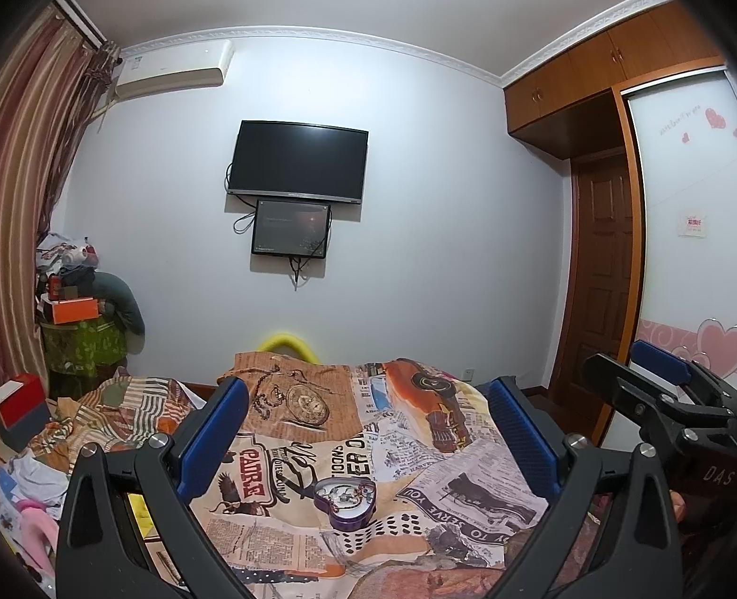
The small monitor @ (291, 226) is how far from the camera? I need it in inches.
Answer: 56.9 inches
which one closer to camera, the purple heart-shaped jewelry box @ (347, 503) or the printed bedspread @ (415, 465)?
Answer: the purple heart-shaped jewelry box
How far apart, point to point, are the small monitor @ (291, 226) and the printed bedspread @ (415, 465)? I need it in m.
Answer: 1.284 metres
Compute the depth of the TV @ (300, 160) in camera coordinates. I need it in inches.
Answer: 55.3 inches
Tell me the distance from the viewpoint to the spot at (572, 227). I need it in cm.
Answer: 187.2 centimetres
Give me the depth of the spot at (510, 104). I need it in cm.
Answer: 165.4 centimetres
